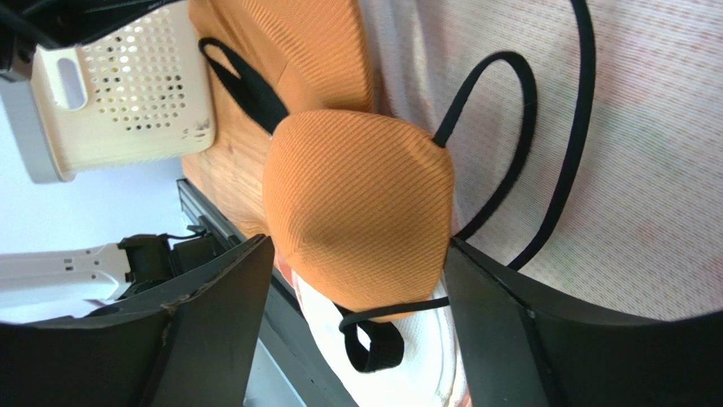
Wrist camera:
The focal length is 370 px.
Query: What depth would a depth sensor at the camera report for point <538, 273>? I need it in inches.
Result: 5.8
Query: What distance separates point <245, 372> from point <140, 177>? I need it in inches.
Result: 31.4
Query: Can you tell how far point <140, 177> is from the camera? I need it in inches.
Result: 30.8
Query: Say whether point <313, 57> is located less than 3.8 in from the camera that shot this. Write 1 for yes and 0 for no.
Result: 0
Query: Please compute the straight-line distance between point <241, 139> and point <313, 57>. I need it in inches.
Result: 11.2
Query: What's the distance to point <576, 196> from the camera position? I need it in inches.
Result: 5.0
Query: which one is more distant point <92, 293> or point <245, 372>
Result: point <92, 293>
